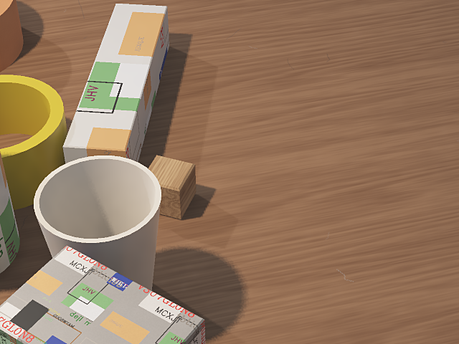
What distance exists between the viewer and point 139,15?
726 millimetres

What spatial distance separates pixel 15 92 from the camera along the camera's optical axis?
25.57 inches

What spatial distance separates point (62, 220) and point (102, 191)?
29 mm

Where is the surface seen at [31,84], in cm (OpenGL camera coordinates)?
(-14.3, 6.3, -64.1)

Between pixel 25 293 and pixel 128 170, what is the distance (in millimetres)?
112

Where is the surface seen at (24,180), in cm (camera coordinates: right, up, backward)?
(-13.9, -0.6, -60.1)

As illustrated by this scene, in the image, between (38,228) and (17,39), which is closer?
(38,228)

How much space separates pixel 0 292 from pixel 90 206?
3.29 inches

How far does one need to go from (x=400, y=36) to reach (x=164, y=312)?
430mm

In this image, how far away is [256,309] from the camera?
1.803 feet

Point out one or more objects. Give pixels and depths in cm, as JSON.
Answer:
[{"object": "box", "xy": [121, 85], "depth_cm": 65.4}]

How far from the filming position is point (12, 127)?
672mm

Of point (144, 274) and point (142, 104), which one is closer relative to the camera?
point (144, 274)

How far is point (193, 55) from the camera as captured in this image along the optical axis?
29.66 inches

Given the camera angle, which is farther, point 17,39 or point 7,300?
point 17,39

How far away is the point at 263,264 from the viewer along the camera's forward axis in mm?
577

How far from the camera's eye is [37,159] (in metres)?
0.599

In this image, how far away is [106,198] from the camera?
53.9 cm
